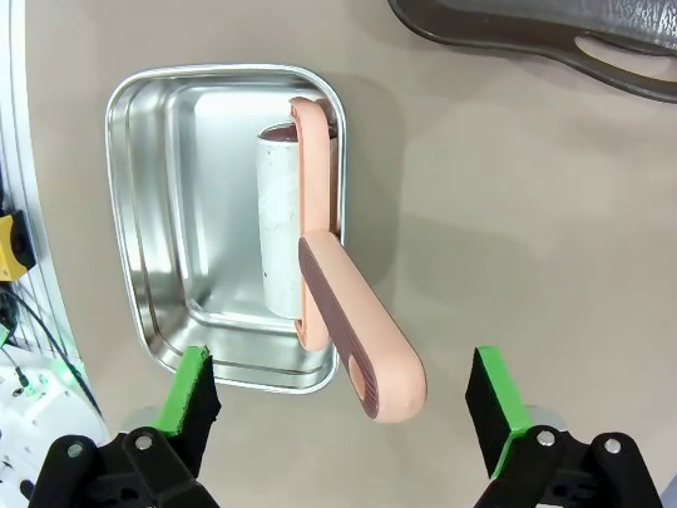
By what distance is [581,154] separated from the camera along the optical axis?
0.234m

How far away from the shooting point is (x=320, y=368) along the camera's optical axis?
26.2cm

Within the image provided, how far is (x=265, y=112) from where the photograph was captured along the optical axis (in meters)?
0.251

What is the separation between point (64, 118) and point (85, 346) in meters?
0.197

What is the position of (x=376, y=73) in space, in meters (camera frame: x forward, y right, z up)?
(0.234, 0.021, 0.098)

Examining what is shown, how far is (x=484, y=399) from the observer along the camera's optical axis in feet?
0.394

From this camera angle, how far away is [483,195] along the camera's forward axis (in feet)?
0.833

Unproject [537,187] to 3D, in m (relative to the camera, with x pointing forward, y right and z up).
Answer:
(0.247, 0.116, 0.039)

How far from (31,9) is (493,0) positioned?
0.306 metres

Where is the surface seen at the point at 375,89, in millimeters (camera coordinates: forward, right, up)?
(238, 20, 90)

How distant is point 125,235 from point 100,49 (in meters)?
0.127

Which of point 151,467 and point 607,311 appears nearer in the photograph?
point 151,467

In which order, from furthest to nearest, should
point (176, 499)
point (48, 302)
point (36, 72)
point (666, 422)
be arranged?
1. point (48, 302)
2. point (666, 422)
3. point (36, 72)
4. point (176, 499)

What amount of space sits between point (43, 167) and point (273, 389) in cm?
23.5

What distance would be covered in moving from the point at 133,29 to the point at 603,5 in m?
0.278

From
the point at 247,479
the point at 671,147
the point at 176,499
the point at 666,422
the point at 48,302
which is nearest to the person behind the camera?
the point at 176,499

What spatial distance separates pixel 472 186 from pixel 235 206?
0.474 ft

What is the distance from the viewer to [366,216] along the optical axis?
0.885 ft

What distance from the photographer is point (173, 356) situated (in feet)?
0.898

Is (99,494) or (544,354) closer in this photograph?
(99,494)

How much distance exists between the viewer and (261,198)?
9.09 inches

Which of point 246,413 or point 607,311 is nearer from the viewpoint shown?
point 607,311

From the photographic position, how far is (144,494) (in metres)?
0.088
